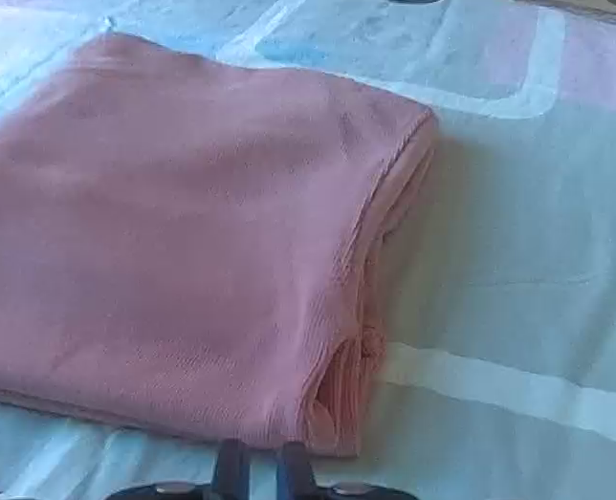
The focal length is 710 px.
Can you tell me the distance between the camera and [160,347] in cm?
27.7

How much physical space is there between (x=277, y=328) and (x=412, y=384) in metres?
0.060

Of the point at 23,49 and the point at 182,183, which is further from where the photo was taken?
the point at 23,49

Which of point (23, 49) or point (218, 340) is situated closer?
point (218, 340)

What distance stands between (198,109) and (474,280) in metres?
0.183

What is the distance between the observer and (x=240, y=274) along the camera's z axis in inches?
12.01

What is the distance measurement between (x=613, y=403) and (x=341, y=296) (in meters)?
0.123

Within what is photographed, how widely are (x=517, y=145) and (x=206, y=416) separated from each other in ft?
0.889

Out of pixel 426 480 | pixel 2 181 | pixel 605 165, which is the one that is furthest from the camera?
pixel 605 165

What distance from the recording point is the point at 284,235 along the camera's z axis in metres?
0.323

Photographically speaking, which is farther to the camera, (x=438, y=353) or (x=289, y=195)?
(x=289, y=195)

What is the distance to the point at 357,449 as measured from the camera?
10.14 inches

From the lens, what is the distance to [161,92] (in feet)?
1.361

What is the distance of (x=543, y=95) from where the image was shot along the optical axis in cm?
48.0

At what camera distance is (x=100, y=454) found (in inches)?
10.29

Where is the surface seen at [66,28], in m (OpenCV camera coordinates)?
(-0.215, -0.203, 0.599)

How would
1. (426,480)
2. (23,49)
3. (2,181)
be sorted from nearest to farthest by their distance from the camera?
1. (426,480)
2. (2,181)
3. (23,49)

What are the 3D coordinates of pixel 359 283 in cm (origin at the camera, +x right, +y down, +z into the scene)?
(2.1, 1.4, 29.8)

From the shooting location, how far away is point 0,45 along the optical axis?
1.900ft

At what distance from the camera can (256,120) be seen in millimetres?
392

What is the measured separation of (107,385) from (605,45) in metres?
0.492

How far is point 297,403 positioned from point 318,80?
0.797ft

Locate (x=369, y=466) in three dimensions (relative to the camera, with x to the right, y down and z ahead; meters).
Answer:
(0.023, 0.080, 0.257)
